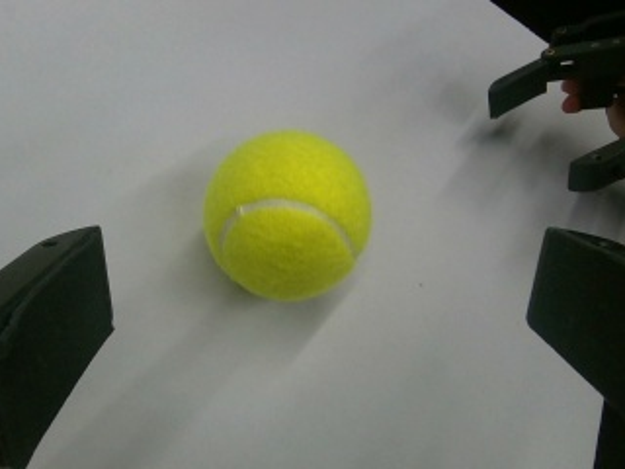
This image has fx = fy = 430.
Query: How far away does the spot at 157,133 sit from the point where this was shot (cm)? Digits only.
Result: 20.6
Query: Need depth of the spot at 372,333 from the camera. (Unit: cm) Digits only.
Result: 20.2
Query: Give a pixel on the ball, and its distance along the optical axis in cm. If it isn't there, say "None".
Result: 286,213, 14.0 cm
